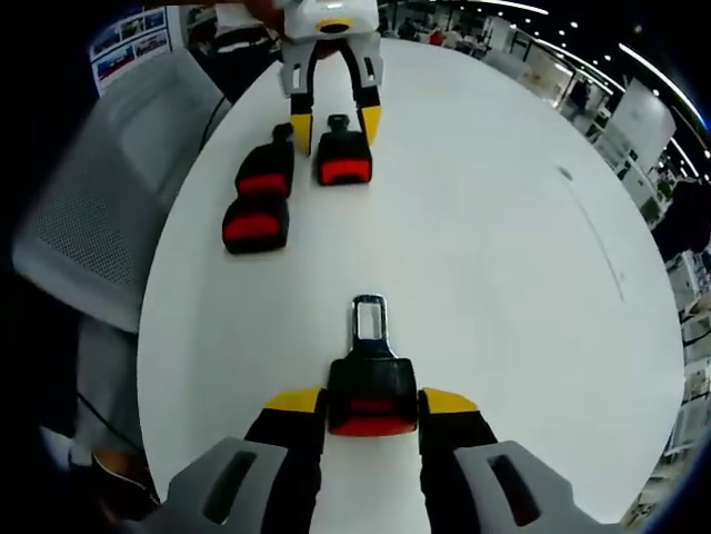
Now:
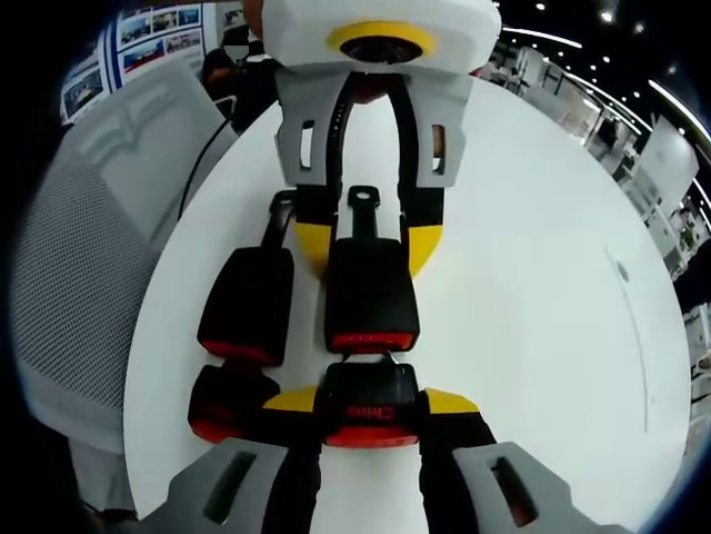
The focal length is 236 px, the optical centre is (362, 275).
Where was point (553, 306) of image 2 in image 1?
[486, 176]
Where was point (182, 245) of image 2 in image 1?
[204, 166]
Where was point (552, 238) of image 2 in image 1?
[485, 142]
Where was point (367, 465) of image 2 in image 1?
[354, 256]
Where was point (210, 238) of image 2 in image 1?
[228, 157]
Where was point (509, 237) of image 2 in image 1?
[444, 139]
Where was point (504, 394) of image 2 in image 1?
[451, 216]
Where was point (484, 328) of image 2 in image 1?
[427, 180]
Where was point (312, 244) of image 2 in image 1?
[306, 133]
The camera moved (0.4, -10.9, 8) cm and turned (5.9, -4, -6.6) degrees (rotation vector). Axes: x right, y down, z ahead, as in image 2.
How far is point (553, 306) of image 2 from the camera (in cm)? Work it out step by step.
Match in image 1: (486, 176)
Lens distortion: too large to triangulate
Estimated depth ~ 16.8 cm
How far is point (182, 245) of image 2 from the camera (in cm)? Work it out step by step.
Match in image 1: (204, 166)
Lens distortion: too large to triangulate
Estimated depth ~ 18.2 cm
